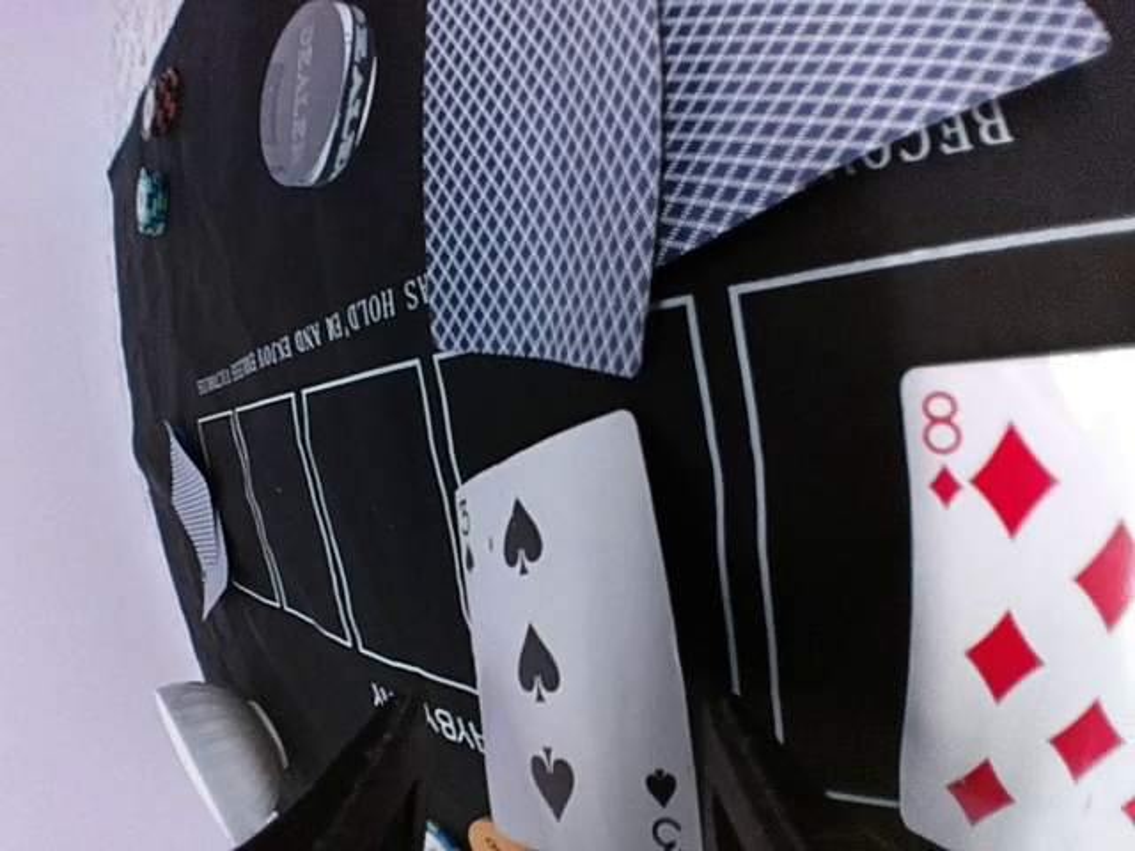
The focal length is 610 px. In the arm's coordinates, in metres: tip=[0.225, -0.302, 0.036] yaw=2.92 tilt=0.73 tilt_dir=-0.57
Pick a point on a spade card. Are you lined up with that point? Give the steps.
Spade card: at (577, 658)
Where the gripper would land if lowered straight down: (606, 691)
Offset right in the picture ≈ -0.008 m
Offset up in the picture ≈ 0.004 m
Picture right, in the arm's axes = (cos(yaw), sin(yaw)) = (cos(2.92), sin(2.92)) = (-0.976, 0.220)
Picture up, in the arm's axes = (-sin(yaw), cos(yaw)) = (-0.220, -0.976)
Move = offset right * picture right + offset up * picture up = -0.008 * (-0.976, 0.220) + 0.004 * (-0.220, -0.976) = (0.007, -0.006) m
Target = tip + move = (0.225, -0.302) + (0.007, -0.006) = (0.232, -0.308) m
Distance to move = sqrt(0.007^2 + (-0.006)^2) = 0.009 m
Lined up (within 0.02 m)? 0.009 < 0.02, so yes
